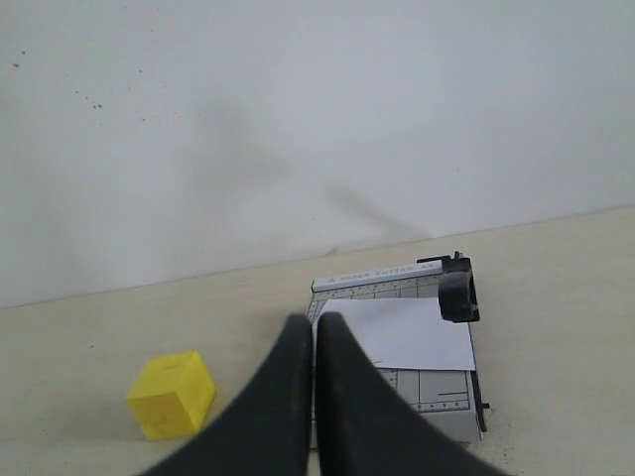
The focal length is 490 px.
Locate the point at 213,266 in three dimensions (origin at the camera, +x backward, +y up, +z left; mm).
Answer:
(-860, -86, 180)

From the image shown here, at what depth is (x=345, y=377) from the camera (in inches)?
3.39

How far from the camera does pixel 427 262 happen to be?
1.982ft

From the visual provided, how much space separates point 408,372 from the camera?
45.1cm

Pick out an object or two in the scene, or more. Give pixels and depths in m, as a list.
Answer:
- cube (171, 396): 0.496 m

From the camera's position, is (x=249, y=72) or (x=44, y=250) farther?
(x=44, y=250)

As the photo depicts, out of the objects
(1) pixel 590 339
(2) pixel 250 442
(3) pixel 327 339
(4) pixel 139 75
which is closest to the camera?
(2) pixel 250 442

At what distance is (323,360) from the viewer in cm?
9.5

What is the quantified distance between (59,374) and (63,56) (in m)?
0.468

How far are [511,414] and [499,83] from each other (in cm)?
39.6

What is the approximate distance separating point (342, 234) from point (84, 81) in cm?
45.5

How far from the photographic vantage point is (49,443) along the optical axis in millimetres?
583

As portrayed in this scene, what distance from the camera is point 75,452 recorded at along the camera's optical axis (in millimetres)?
553

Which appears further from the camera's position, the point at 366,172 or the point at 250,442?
the point at 366,172

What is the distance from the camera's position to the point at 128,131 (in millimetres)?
766

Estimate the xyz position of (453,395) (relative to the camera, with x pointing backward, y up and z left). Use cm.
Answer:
(-41.2, -14.9, -11.5)

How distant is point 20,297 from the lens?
100.5 centimetres

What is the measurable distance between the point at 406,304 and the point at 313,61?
0.342 metres
